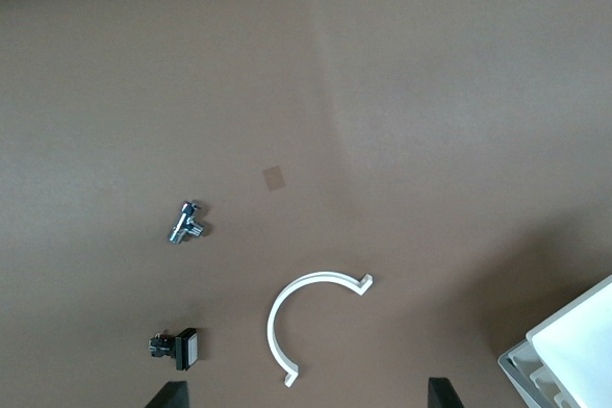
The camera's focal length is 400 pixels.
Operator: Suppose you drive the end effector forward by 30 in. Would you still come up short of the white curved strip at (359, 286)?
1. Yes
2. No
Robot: 2
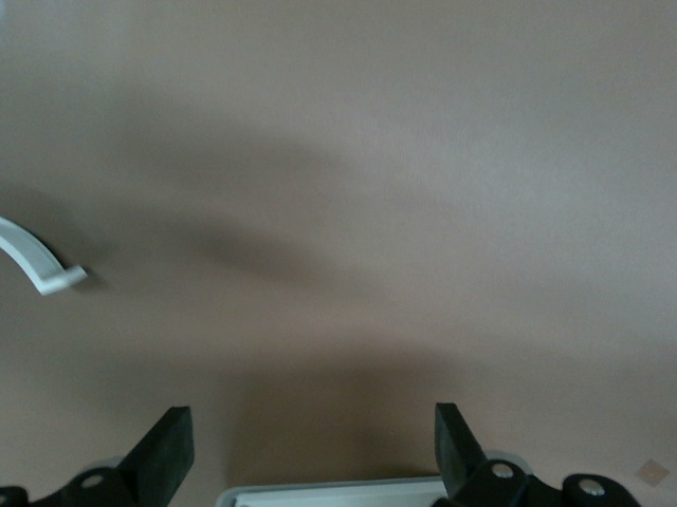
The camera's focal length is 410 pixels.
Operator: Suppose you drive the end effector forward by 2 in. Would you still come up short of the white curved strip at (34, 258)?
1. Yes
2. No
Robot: 1
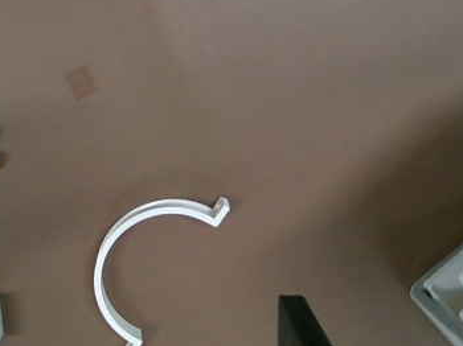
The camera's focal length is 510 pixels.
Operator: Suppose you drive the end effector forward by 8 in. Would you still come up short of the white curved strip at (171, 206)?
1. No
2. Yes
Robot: 2
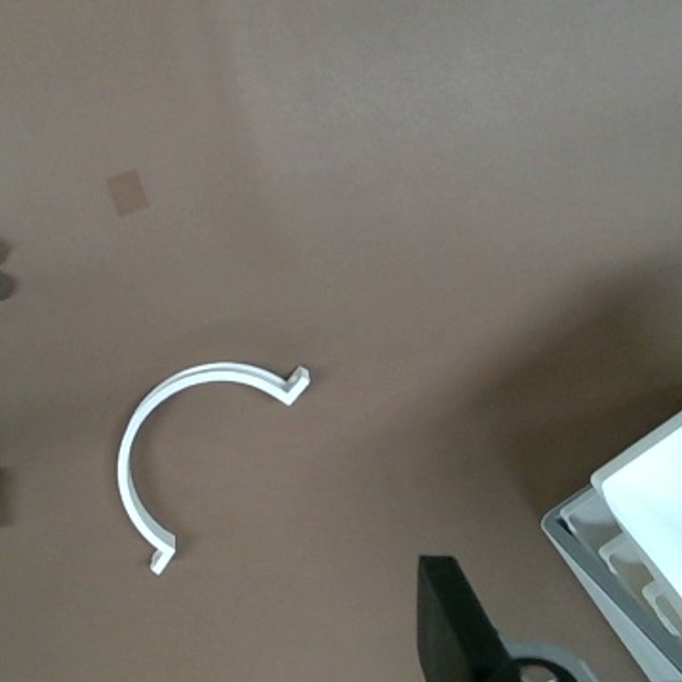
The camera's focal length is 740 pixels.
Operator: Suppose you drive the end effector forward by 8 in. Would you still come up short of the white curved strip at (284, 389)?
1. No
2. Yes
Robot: 2
